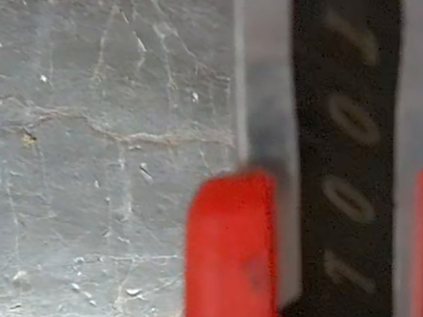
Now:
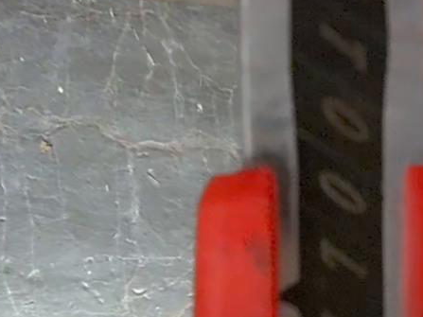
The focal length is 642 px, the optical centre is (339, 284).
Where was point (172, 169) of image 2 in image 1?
[167, 163]
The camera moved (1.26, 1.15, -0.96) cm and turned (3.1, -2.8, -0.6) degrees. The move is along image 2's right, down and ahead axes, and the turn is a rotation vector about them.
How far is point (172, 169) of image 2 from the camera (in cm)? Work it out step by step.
Same point in image 1: (167, 163)
Lens distortion: small, but non-square pixels can throw off triangulation
Depth ≈ 22.8 cm
